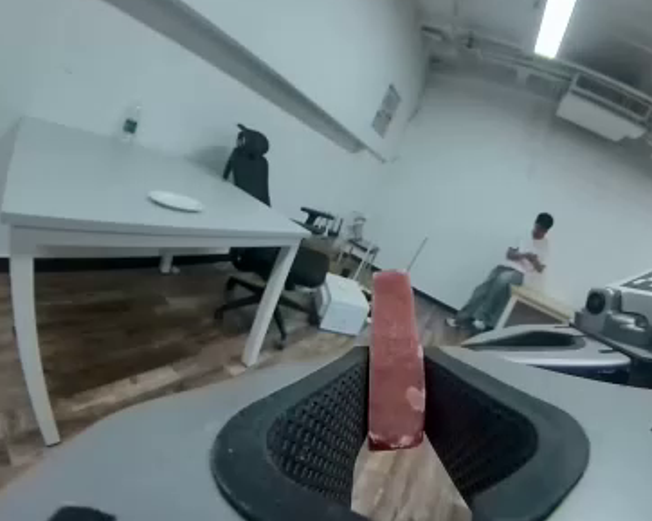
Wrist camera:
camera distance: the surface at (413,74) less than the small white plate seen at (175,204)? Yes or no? No.
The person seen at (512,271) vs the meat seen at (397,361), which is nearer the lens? Of the meat seen at (397,361) and the person seen at (512,271), the one nearer the lens is the meat.
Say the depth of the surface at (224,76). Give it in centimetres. The distance from the camera to the surface at (224,76) is 144cm.
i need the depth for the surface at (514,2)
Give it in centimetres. From where the picture was taken, the surface at (514,2) is about 134cm away.
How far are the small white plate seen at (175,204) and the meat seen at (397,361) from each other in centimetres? Measured in 3D, the distance from the small white plate seen at (175,204) to the meat seen at (397,361) is 88cm.
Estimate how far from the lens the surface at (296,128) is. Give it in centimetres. In this image, the depth of the surface at (296,128) is roughly 213cm.
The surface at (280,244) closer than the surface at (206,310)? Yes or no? Yes.
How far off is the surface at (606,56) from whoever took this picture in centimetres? Seen from the camera, the surface at (606,56) lies at a depth of 123cm.
